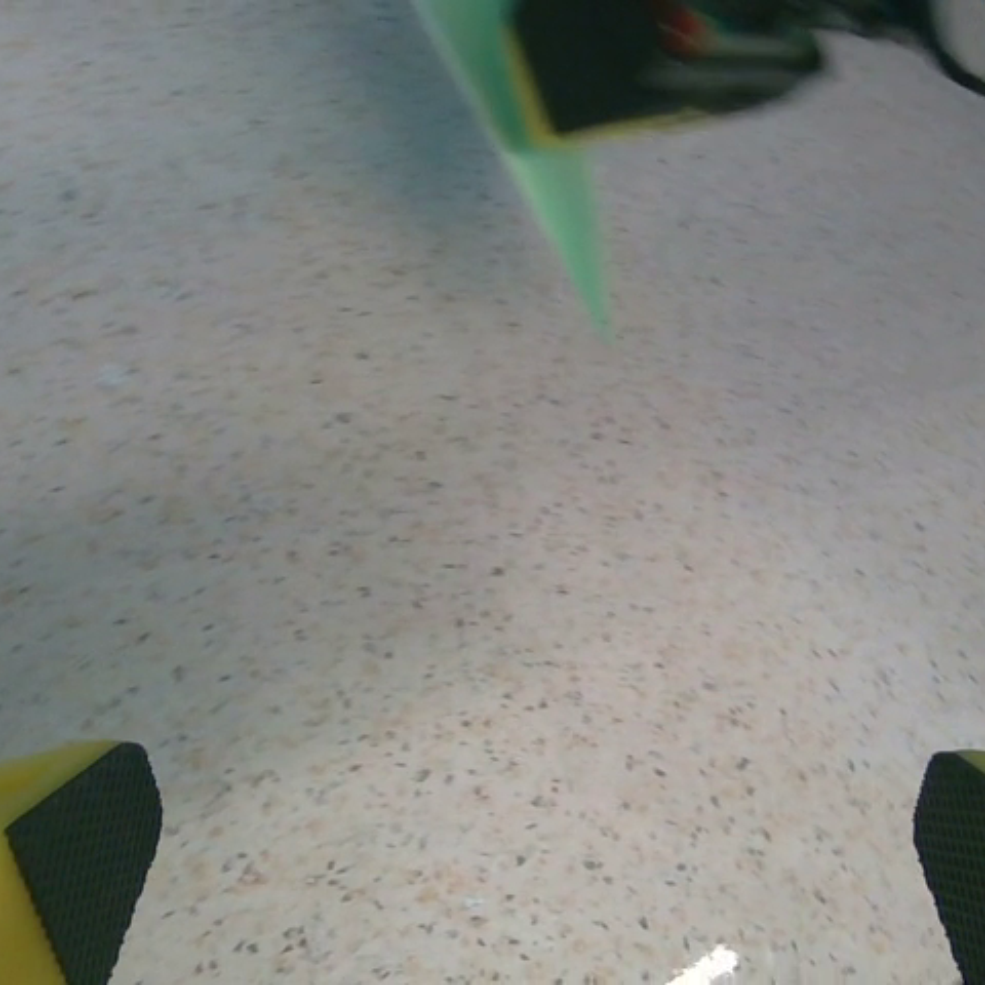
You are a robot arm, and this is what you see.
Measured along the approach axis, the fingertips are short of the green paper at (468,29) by 19.1cm.
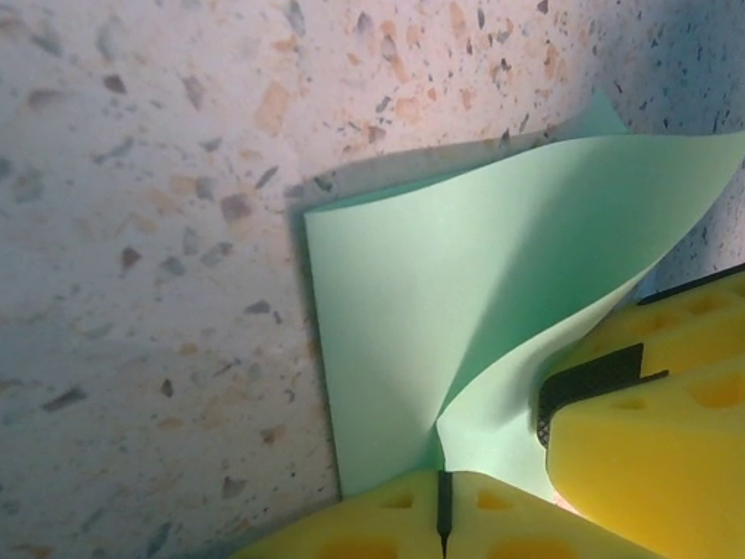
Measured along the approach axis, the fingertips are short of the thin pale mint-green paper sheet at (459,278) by 1.2cm.
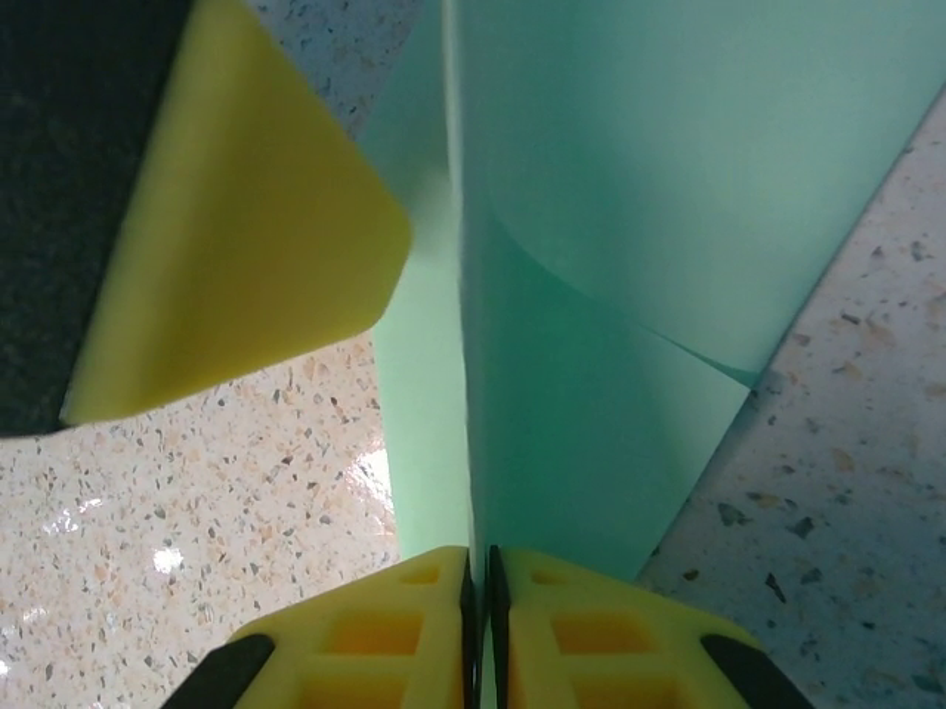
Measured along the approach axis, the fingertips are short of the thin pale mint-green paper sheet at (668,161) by 3.3cm.
